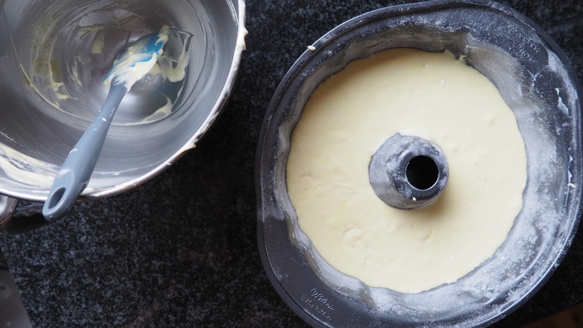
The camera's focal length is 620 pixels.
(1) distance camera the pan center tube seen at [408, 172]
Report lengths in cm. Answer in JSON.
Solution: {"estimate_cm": 51.6}
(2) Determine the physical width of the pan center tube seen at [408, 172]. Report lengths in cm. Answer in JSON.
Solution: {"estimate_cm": 6.4}
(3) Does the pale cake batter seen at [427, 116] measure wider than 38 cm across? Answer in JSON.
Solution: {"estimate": false}
